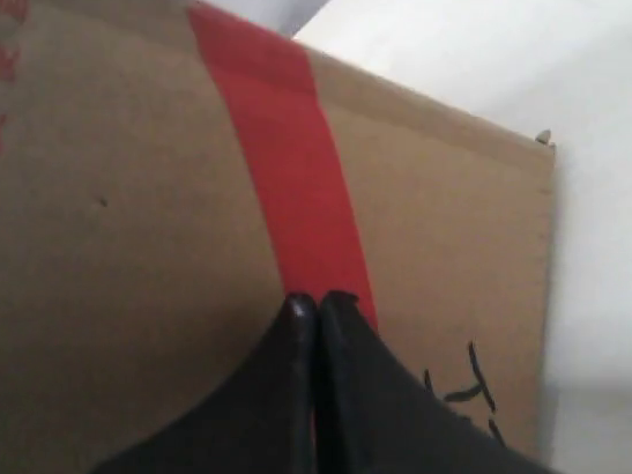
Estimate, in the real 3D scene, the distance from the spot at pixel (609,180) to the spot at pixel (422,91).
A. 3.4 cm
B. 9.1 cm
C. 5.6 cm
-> B. 9.1 cm
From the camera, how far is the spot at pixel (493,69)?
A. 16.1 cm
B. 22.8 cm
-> B. 22.8 cm
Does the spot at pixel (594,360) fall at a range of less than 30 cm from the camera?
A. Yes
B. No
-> A. Yes
